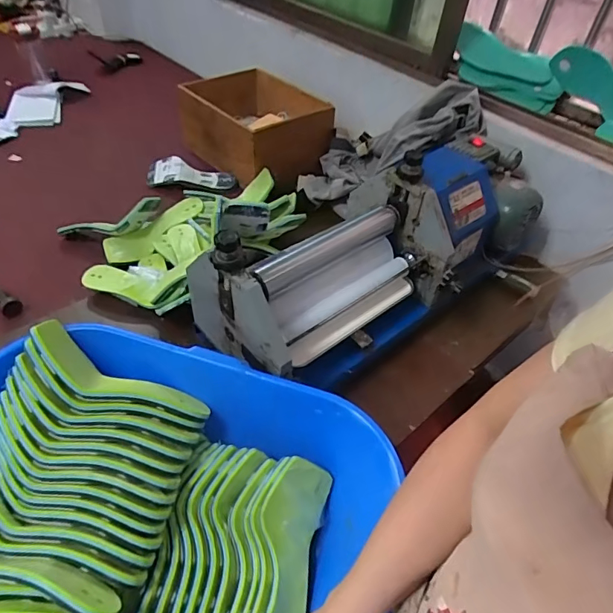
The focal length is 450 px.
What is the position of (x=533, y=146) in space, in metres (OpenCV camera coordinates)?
(0.461, -0.327, 0.920)

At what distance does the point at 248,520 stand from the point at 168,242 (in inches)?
22.23

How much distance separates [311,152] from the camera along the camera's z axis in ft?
3.85

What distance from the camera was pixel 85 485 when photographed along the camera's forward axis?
0.49m

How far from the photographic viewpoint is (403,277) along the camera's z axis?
2.507 ft

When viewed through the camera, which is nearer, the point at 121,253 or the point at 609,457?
the point at 609,457

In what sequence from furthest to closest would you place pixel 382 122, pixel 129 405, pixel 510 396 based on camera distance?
1. pixel 382 122
2. pixel 129 405
3. pixel 510 396

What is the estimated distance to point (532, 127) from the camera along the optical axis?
96.9 centimetres

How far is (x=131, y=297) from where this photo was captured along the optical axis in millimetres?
818

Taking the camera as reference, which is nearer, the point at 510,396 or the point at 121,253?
the point at 510,396

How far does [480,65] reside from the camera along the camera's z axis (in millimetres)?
1034

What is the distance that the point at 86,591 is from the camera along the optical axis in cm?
44.1

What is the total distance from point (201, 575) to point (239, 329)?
0.29 metres

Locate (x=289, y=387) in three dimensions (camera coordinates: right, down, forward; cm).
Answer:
(-2.2, 10.0, 55.6)

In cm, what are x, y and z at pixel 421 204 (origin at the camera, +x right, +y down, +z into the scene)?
(18.4, -16.3, 72.5)

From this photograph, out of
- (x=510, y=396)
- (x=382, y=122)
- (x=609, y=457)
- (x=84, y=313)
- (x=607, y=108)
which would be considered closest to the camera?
(x=609, y=457)

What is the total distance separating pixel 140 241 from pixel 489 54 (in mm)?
881

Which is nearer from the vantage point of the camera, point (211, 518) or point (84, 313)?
point (211, 518)

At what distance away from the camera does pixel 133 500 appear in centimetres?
49.2

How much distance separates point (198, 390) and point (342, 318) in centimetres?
25.8

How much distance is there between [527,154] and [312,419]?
0.72 metres

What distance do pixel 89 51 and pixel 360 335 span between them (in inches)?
60.23

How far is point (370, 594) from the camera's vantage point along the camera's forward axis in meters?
0.35
